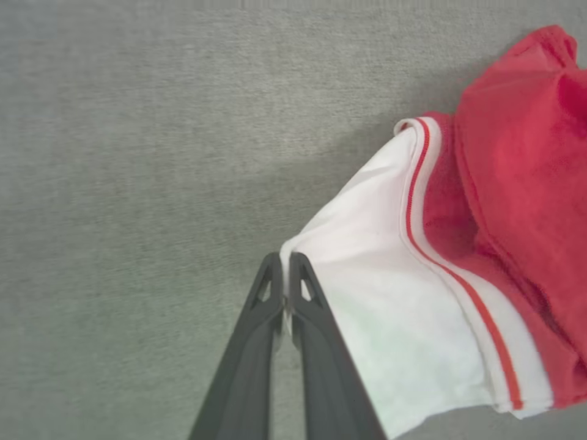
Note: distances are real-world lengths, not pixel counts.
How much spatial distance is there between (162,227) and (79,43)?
0.11 m

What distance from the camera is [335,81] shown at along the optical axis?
0.17 metres

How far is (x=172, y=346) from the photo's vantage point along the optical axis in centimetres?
15.3

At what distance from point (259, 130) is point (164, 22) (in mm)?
78

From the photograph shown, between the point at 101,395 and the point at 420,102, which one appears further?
the point at 420,102

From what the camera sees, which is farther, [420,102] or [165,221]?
[420,102]

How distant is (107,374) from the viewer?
0.485 ft

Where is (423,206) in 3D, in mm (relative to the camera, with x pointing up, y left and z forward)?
(7, -69, 161)

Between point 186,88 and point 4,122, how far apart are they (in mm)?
91

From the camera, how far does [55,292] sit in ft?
0.47

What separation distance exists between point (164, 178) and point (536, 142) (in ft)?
0.61

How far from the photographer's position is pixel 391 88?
18.0 cm

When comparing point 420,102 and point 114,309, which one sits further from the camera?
point 420,102

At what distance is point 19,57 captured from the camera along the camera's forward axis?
14.3 centimetres

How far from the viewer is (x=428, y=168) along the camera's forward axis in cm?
16.0

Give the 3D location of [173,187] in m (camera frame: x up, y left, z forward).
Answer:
(0.017, 0.061, 0.153)

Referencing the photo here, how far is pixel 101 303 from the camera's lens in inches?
5.75

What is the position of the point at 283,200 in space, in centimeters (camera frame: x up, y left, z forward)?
(1.1, 0.6, 16.6)

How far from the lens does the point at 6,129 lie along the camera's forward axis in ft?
0.47

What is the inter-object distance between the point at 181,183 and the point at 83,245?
0.06m

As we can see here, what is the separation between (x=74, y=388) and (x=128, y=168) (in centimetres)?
11.3
